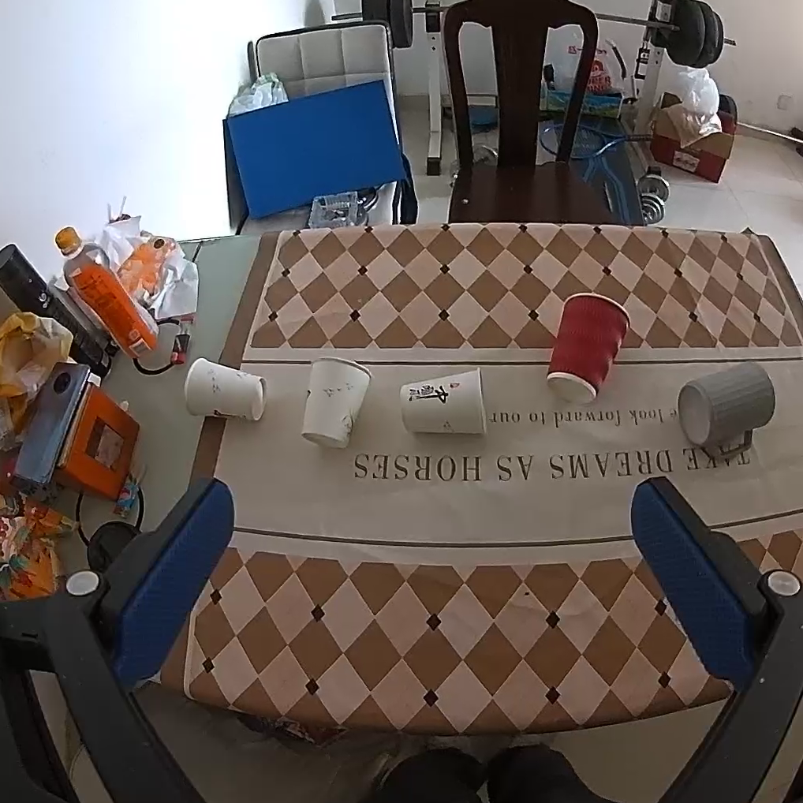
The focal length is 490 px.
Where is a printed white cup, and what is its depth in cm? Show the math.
Position in the image: (442, 402)
Edges: (400, 411), (483, 402)
Size in the image = sqrt((483 - 400)**2 + (411 - 402)**2) = 83 px
True size ~ 9.1 cm
Distance from the camera = focal length * true size / size in the image = 490 * 9.1 / 83 = 53.7 cm
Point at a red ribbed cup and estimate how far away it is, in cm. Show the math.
Position in the image: (588, 347)
Edges: (573, 402), (601, 295)
Size in the image = sqrt((601 - 573)**2 + (402 - 295)**2) = 111 px
True size ~ 13.3 cm
Distance from the camera = focal length * true size / size in the image = 490 * 13.3 / 111 = 58.7 cm
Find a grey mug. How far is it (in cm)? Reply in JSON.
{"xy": [726, 402], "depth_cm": 47.4}
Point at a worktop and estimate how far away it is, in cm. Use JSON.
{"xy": [206, 270], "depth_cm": 74.9}
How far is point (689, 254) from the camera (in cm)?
71.1
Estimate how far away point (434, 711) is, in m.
0.380
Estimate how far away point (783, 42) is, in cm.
174.5
